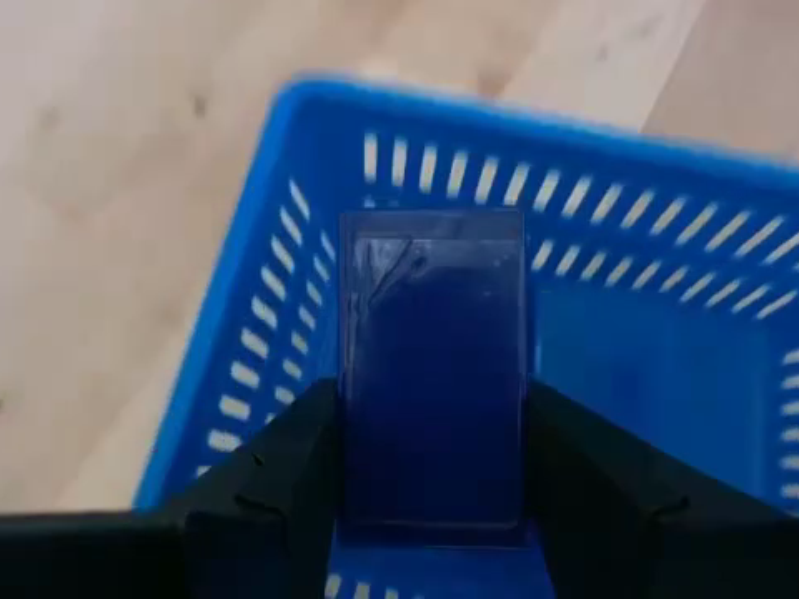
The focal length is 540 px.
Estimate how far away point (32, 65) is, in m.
0.203
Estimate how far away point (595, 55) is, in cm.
20.2
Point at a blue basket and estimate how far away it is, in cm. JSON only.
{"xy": [716, 326], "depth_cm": 16.3}
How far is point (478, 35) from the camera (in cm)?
20.5
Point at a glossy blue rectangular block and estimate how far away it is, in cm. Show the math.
Location: (431, 323)
Opposite edges: (433, 212), (433, 543)
Size in pixels = 543 - 212 = 331 px
True size ≈ 5.6 cm
Distance from the camera = focal length * true size / size in pixels = 540 * 5.6 / 331 = 9.1 cm
